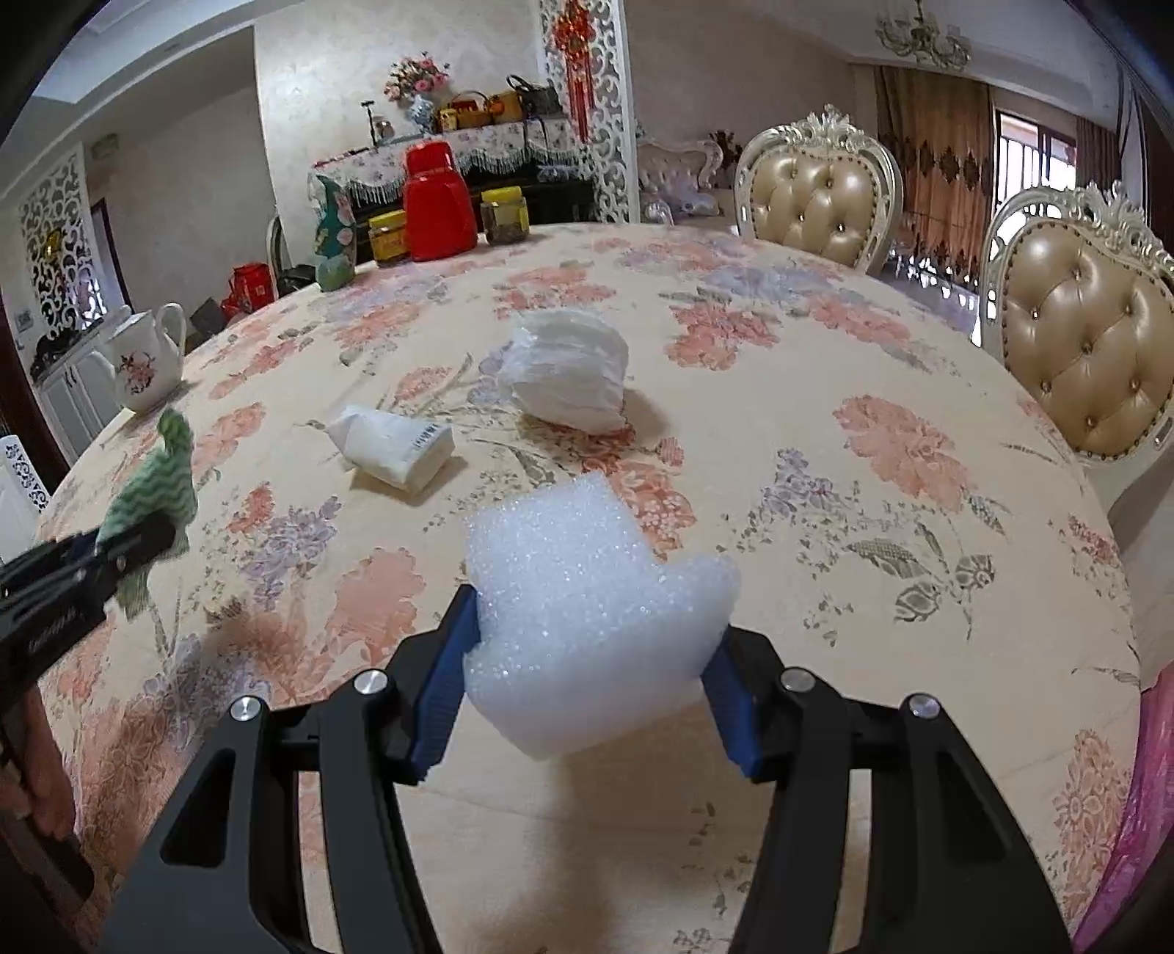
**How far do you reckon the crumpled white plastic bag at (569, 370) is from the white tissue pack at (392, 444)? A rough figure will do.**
11cm

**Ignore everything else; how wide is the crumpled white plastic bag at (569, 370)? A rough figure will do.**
7cm

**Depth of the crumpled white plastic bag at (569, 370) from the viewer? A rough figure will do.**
23cm

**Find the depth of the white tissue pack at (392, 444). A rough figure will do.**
23cm

